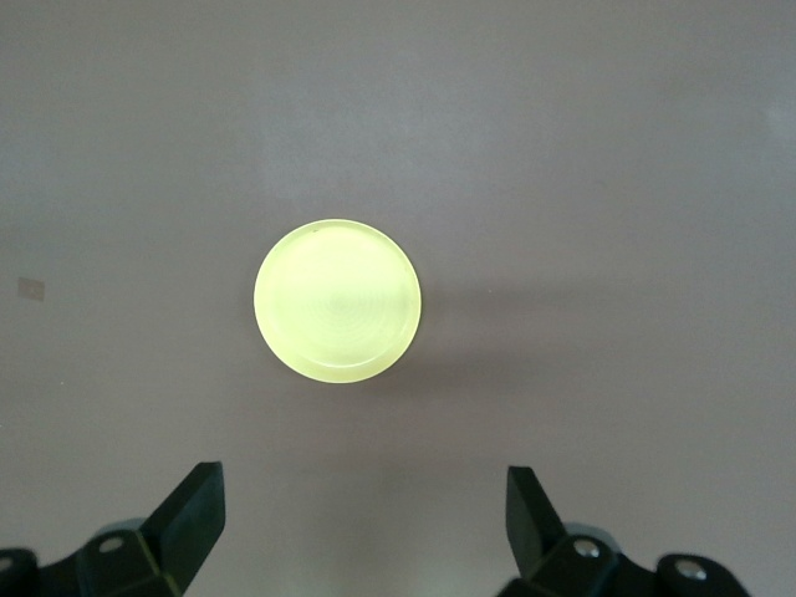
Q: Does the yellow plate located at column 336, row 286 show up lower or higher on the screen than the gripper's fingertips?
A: higher
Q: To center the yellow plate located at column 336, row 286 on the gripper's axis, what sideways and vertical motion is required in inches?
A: 2.3 inches to the left / 1.2 inches up
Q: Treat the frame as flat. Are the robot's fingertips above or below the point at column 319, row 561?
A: above
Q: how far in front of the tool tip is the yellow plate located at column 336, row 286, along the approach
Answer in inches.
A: 15.4 inches
